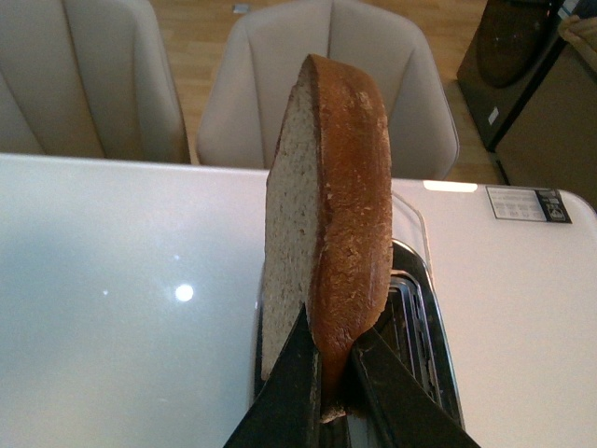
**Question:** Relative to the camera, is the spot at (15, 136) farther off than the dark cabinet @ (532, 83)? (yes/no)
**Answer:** No.

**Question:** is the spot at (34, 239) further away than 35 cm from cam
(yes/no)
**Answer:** Yes.

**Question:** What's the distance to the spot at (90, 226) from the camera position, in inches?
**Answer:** 22.2 in.

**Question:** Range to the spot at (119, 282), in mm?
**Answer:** 515 mm.

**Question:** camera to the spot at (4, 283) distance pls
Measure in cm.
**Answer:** 50.2 cm.

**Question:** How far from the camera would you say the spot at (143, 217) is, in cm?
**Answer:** 58.0 cm.

